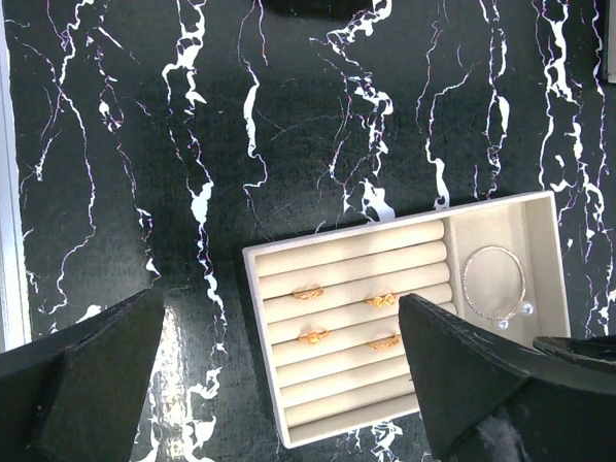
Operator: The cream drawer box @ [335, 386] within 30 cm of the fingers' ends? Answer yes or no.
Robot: Yes
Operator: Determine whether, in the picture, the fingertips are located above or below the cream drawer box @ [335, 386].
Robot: Above
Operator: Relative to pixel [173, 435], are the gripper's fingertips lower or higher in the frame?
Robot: Higher
